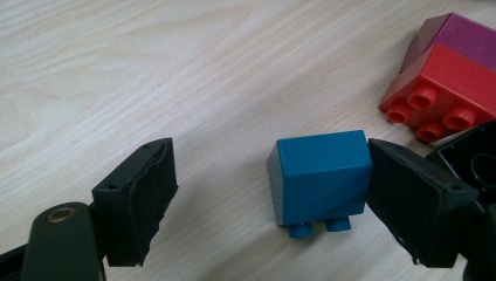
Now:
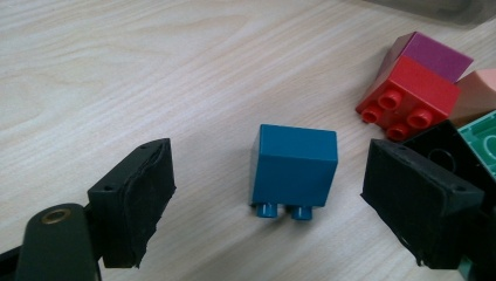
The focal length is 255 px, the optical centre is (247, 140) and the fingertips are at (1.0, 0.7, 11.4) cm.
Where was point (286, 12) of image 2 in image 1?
out of view
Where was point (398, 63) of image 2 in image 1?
[431, 54]
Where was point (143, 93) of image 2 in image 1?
[139, 103]
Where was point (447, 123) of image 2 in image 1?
[493, 123]
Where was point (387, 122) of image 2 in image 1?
[417, 121]
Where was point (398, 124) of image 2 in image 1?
[430, 124]
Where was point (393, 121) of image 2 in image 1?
[424, 120]
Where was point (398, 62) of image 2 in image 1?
[431, 53]
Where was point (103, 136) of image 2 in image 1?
[99, 155]
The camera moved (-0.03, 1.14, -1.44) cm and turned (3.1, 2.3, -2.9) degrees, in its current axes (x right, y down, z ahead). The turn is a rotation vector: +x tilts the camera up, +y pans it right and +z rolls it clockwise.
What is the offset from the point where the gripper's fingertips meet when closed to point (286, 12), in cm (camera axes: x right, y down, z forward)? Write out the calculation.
Match in image 1: out of view, so can't triangulate
Depth ≈ 16.7 cm
Right of the camera = (x - centre x) * depth / focal length = (286 - 247) * 16.7 / 255 = 2.6 cm
Down from the camera = (y - centre y) * depth / focal length = (12 - 140) * 16.7 / 255 = -8.4 cm
From the fingertips = (right, down, depth) - fingertips = (2.6, -8.4, 16.7) - (1.0, 0.7, 11.4) = (1.6, -9.1, 5.3) cm
Between the fingers? no
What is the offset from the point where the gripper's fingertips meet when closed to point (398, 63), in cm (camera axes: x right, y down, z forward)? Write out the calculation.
Match in image 1: (431, 54)
Lens distortion: small
Without the rotation = (431, 54) rotated by (-3.1, -2.3, 2.9) degrees = (417, 80)
Parallax in x = 417 - 398 = 19 px
Pixels from centre = 417 - 247 = 170 px
Depth = (focal length * move right - pixels from centre * move ahead) / parallax = (255 * (-0.03) - 170 * (-1.44)) / 19 = (-7.65 - (-244.8)) / 19 = 237.15 / 19 = 12.5 cm
Right of the camera = (x - centre x) * depth / focal length = (398 - 247) * 12.5 / 255 = 7.4 cm
Down from the camera = (y - centre y) * depth / focal length = (63 - 140) * 12.5 / 255 = -3.8 cm
From the fingertips = (right, down, depth) - fingertips = (7.4, -3.8, 12.5) - (1.0, 0.7, 11.4) = (6.4, -4.5, 1.1) cm
Between the fingers? no
